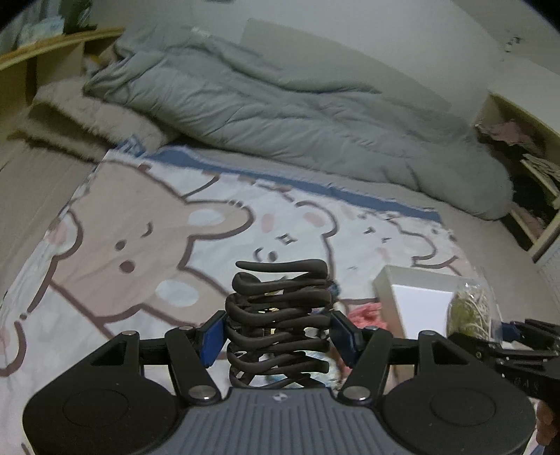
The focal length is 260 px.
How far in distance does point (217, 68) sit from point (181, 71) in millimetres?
154

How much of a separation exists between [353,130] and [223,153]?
0.455 metres

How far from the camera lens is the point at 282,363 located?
127 millimetres

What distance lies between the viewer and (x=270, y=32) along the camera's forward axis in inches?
32.33

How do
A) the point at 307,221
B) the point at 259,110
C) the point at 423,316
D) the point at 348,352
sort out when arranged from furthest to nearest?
the point at 259,110, the point at 307,221, the point at 423,316, the point at 348,352

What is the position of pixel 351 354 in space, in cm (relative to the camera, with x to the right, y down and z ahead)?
(3.0, 4.1, 10.1)

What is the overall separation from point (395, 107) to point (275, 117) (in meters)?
0.619

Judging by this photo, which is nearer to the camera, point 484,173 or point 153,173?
point 153,173

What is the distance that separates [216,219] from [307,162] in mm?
389

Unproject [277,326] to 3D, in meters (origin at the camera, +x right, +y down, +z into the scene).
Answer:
(-0.001, 0.036, 0.130)

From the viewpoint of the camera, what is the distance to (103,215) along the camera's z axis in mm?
382

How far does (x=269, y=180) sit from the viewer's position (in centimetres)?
58.3

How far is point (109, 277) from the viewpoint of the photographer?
32.4 cm

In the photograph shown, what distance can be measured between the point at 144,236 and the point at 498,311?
2.637 ft

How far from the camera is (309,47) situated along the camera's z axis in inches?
34.73

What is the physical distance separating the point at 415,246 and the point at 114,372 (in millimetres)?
659

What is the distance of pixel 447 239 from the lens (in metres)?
0.649

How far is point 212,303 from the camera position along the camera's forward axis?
0.353 m

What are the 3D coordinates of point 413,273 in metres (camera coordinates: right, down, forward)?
(0.260, 0.033, 0.459)

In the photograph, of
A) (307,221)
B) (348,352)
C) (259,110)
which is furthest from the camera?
(259,110)

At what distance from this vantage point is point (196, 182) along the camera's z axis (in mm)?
510

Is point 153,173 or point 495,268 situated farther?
point 495,268

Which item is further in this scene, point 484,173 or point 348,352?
point 484,173
